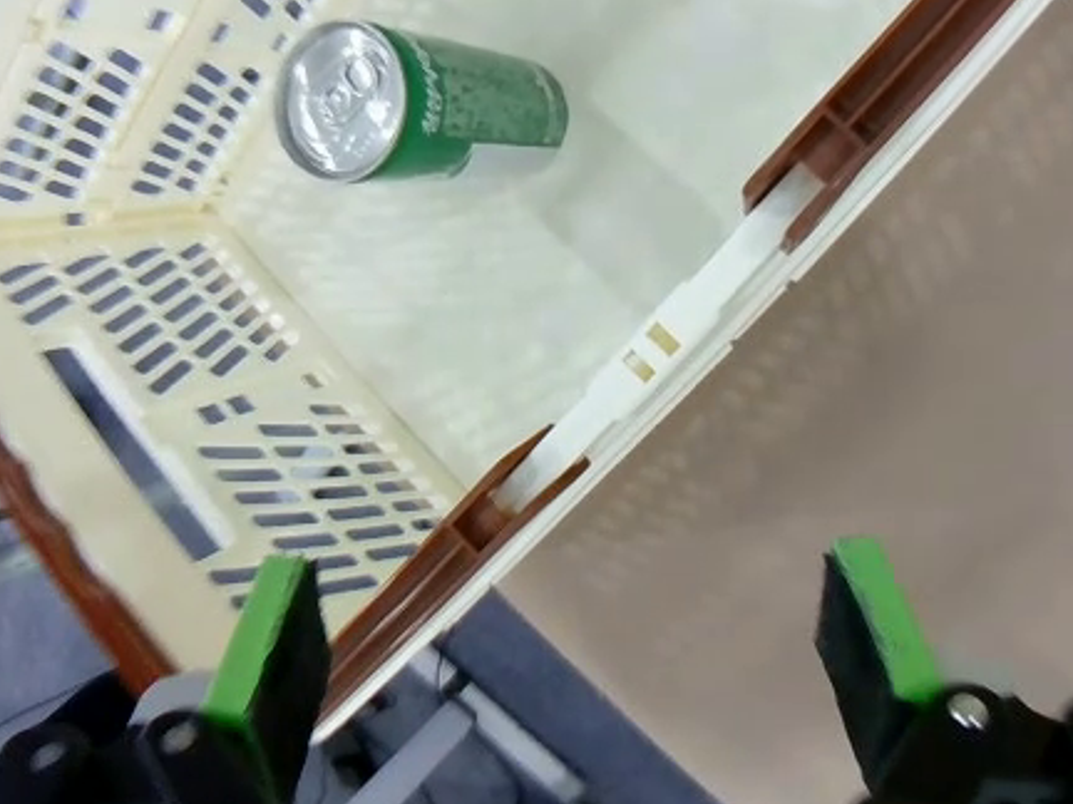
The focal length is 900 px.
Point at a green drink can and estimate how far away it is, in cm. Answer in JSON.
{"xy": [381, 105], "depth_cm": 26.5}
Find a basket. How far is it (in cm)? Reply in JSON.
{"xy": [204, 356], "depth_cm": 37.2}
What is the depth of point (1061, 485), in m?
0.33
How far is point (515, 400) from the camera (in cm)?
40.8
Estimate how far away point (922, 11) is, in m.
0.14
